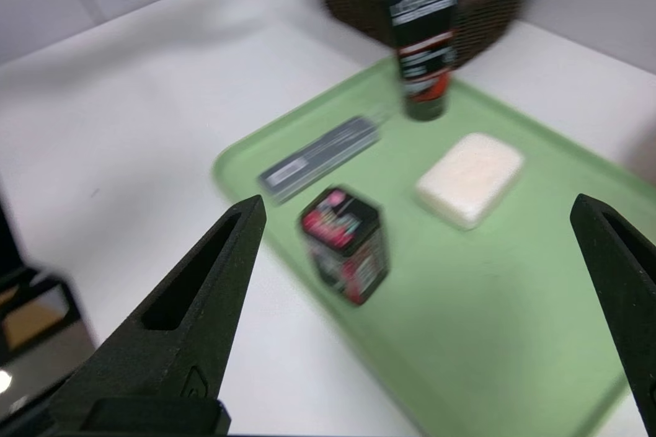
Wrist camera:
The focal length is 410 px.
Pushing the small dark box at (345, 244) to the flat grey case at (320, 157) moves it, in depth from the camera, farther
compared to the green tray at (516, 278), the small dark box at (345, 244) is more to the left in this shot.
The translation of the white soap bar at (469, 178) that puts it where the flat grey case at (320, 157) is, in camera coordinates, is 13.1 centimeters left, 2.5 centimeters up and 4.6 centimeters forward.
